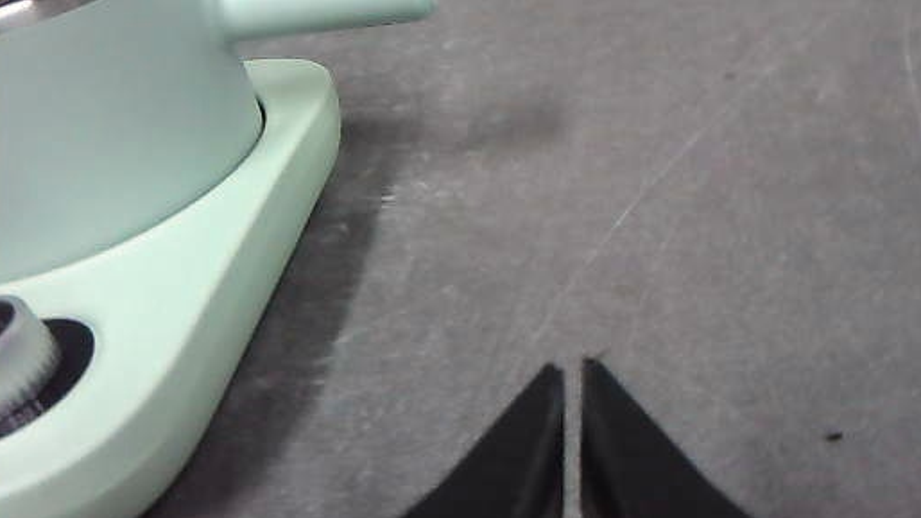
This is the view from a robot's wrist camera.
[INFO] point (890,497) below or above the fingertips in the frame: below
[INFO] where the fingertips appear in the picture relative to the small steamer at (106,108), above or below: below
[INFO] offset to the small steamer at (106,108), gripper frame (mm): 153 to the left, 2 up, 157 forward
